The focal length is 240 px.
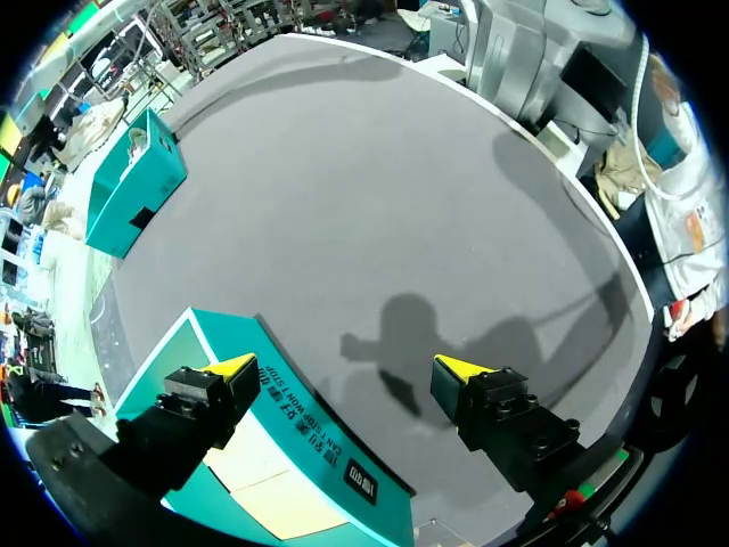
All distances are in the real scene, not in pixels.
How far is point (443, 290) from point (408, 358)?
0.337ft

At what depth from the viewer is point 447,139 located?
371 millimetres

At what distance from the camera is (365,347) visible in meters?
0.31

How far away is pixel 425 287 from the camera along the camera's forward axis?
31.6 cm

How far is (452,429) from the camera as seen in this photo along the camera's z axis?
26.3 cm

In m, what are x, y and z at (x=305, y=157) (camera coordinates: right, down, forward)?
(-0.092, -0.207, 0.393)

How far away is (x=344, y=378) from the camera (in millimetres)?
300

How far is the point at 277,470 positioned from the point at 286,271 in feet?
1.04

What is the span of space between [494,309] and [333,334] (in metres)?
0.23

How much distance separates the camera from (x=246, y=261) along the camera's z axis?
14.07 inches

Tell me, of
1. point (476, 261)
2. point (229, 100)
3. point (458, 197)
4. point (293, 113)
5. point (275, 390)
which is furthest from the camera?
point (229, 100)

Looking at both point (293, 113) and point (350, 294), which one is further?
point (293, 113)

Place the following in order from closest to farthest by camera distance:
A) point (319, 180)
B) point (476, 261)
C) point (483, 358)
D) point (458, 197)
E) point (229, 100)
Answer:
1. point (483, 358)
2. point (476, 261)
3. point (458, 197)
4. point (319, 180)
5. point (229, 100)

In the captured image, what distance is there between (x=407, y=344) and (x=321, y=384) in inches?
5.01

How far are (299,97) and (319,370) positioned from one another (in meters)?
0.57

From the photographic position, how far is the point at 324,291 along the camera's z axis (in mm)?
331

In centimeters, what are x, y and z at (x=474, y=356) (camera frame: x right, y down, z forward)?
(15.9, 11.2, 28.5)

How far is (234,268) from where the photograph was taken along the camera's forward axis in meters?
0.36

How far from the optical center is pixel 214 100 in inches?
20.37

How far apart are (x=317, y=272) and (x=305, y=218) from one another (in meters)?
0.09

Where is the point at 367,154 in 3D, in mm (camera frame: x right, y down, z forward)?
(18, -203, 378)

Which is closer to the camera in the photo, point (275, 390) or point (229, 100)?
point (275, 390)

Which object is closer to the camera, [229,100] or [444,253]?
[444,253]
